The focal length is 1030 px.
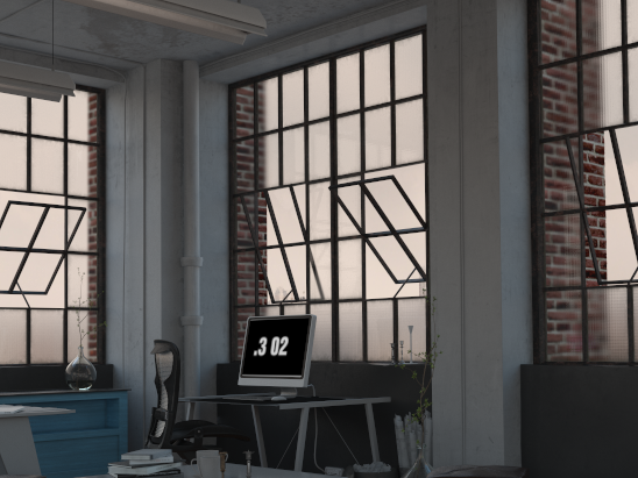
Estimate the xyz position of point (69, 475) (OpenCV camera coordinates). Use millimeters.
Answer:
(-1784, 1698, 7501)

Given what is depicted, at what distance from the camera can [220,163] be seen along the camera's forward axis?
8489 mm

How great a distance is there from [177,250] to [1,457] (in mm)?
2842

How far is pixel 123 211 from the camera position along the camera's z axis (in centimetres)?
849

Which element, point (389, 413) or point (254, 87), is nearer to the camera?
point (389, 413)

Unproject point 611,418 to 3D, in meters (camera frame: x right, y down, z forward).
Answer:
(1.60, 0.98, 5.51)

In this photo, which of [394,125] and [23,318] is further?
[23,318]

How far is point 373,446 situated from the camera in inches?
260

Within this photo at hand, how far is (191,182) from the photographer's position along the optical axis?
321 inches

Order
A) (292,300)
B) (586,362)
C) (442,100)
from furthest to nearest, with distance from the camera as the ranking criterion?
(292,300), (442,100), (586,362)

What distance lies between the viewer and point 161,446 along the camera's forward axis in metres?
6.18

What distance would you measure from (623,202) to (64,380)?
4.63m

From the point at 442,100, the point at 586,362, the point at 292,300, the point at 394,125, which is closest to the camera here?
the point at 586,362

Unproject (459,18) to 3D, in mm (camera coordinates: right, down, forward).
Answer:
(860, -1349, 6340)

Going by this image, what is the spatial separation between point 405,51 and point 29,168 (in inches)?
125

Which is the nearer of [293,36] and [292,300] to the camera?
[293,36]

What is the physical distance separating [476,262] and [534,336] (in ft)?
1.88

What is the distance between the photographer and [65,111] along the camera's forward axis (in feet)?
28.1

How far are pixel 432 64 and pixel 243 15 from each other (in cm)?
174

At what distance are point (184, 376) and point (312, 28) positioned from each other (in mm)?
2801

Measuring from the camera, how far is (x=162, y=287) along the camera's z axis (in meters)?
8.03

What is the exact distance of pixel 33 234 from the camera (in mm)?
8182

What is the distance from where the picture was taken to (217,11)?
16.4 feet
